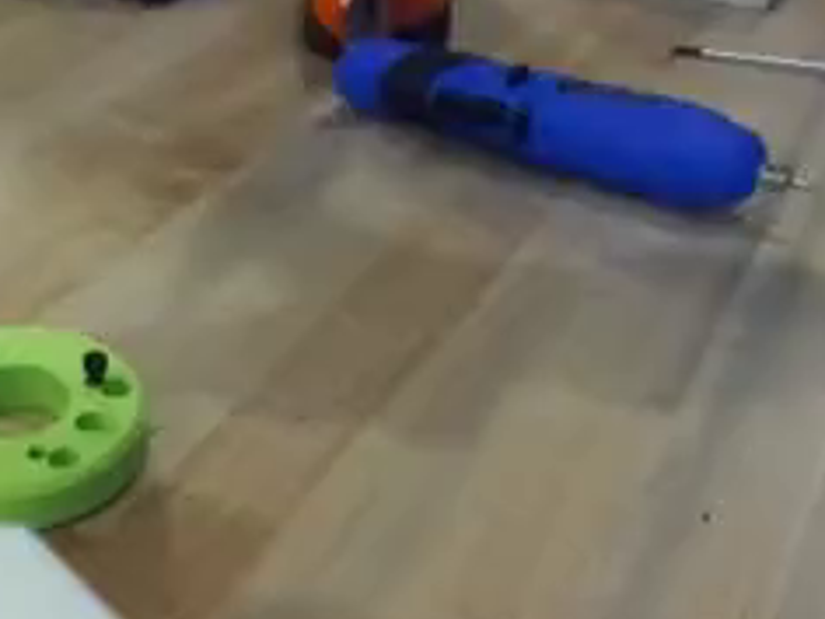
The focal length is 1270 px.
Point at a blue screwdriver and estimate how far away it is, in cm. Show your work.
Position in the image: (651, 148)
Opposite edges: (343, 56), (765, 180)
Size in the image = √((765 - 343)² + (180 - 56)²) = 440 px
Real size ≈ 20.6 cm
Depth = focal length × real size / size in the image = 1270 × 20.6 / 440 = 59.5 cm
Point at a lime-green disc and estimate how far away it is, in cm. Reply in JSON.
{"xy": [8, 414], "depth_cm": 44.2}
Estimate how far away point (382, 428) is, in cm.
44.9
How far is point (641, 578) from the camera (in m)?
0.398
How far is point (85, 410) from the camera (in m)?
0.417
